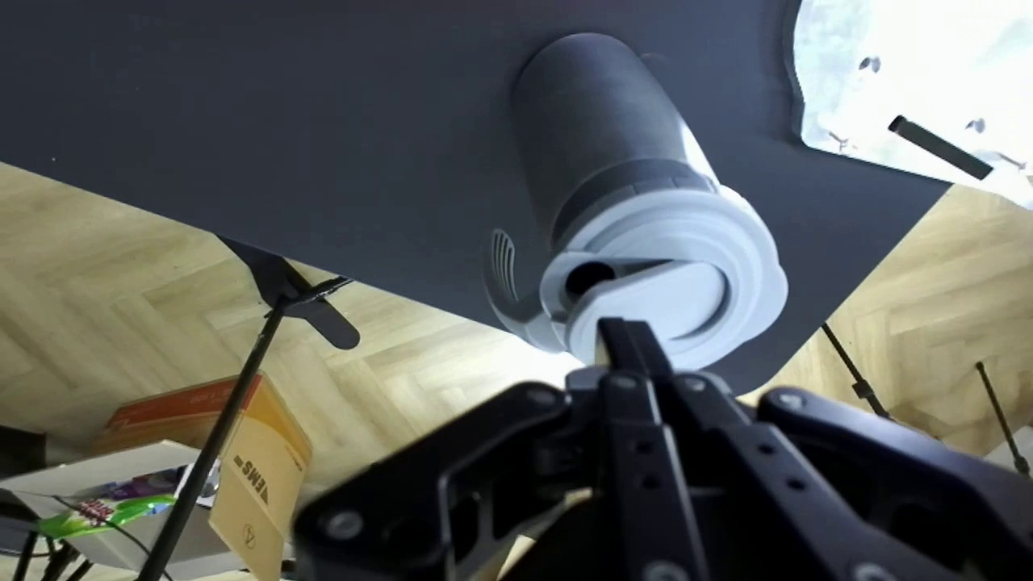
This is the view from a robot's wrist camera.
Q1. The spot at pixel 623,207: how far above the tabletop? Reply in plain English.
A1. Its height is 0.234 m.

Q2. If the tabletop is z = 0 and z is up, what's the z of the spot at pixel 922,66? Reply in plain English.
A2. It's 0.015 m up.

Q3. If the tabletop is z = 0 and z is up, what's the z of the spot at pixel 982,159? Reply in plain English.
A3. It's 0.017 m up.

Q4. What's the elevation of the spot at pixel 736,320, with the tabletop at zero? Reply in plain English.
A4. It's 0.238 m up.

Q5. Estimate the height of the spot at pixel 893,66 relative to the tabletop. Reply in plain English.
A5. Its height is 0.015 m.

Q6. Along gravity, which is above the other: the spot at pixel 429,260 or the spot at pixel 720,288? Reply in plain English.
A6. The spot at pixel 720,288 is higher.

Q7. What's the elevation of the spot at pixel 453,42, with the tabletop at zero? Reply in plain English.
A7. It's 0.000 m up.

